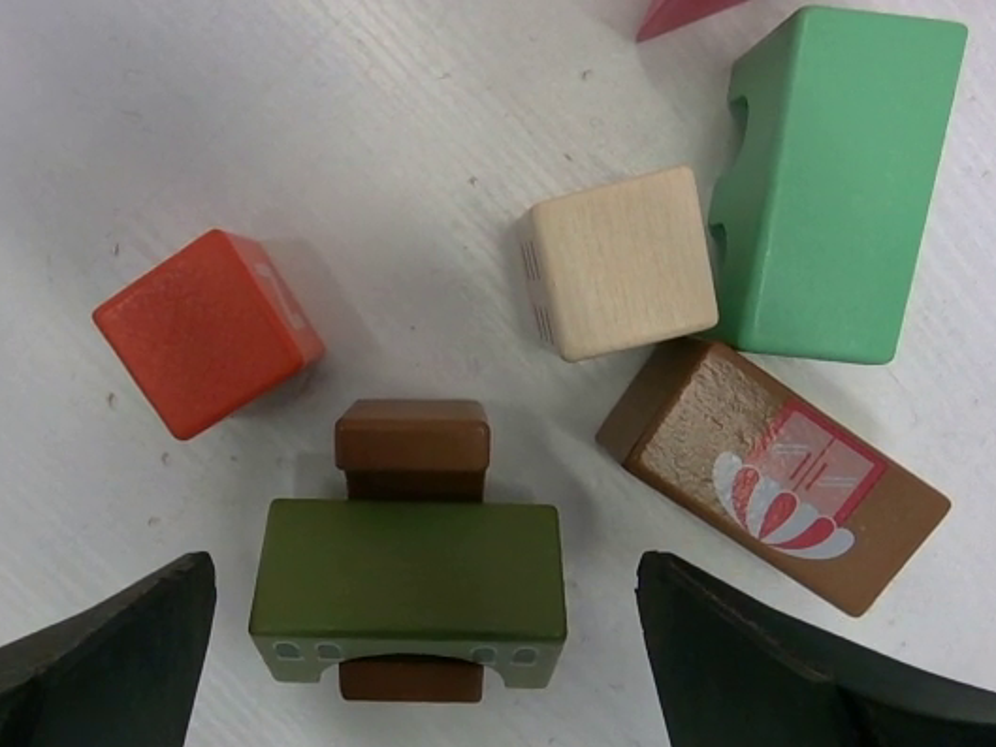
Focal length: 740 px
The red cube at pixel x=209, y=330: how far in front of the fingers, along the direction the hand points?
(A) 22 mm (B) 11 mm (C) 46 mm
Answer: (A)
How far away does the brown block at pixel x=705, y=424 sit from the point where this was shot?
(A) 246 mm (B) 441 mm (C) 137 mm
Answer: (C)
Where along the depth axis is the cream cube at pixel x=616, y=262, counting from the camera?
(A) 254 mm (B) 130 mm
Answer: (B)
Please find the distance between the green block at pixel x=842, y=98 and the gripper's fingertips.
(A) 109 mm (B) 60 mm
Answer: (A)
